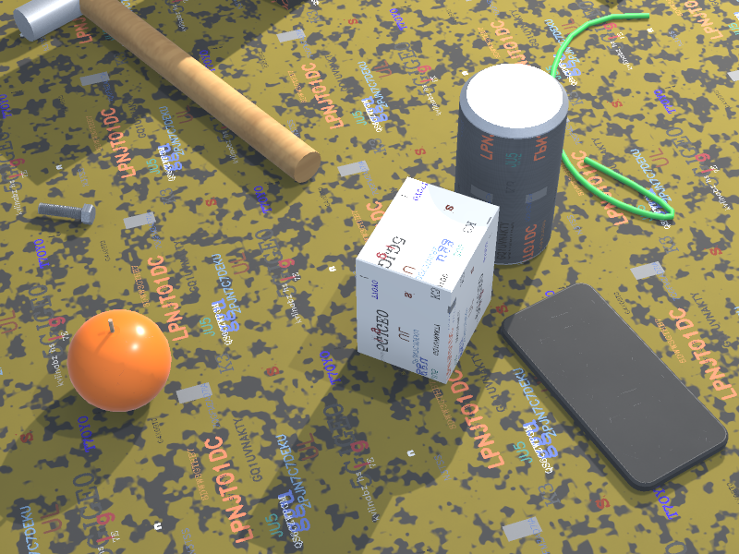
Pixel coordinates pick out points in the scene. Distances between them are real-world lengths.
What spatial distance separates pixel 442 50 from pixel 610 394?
13.36 inches

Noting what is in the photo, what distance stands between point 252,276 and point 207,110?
15.4 cm

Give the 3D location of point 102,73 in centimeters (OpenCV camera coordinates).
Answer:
(-19.9, -15.2, 105.0)

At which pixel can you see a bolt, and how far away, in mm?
[69,211], 944 mm

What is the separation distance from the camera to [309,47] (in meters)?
1.068

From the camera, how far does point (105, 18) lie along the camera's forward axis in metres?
1.059

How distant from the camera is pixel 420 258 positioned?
2.654 feet

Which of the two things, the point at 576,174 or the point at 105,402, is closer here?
the point at 105,402

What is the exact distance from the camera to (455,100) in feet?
3.373

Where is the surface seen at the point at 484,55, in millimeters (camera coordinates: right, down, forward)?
(87, -167, 1060)

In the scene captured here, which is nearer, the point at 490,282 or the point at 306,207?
the point at 490,282

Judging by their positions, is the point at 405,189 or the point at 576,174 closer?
the point at 405,189

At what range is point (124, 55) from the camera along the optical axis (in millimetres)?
1063

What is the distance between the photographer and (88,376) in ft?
2.664

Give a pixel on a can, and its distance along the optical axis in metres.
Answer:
(513, 152), 0.841 metres

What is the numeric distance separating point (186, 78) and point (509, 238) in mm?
276

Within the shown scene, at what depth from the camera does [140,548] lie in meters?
0.787

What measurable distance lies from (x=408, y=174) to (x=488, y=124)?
15.1cm

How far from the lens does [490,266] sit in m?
0.869
